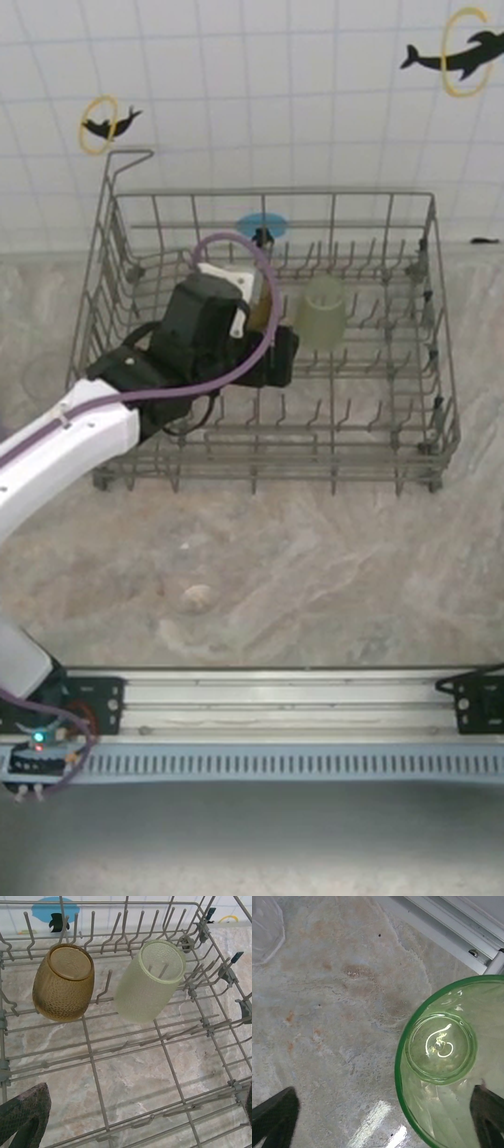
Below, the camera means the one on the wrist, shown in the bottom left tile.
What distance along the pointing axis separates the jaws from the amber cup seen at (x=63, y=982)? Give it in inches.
Around 5.4 inches to go.

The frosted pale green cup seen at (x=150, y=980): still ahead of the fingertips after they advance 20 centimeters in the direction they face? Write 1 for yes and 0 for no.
0

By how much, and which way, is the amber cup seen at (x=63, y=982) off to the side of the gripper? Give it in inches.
Looks like 3.5 inches to the left.

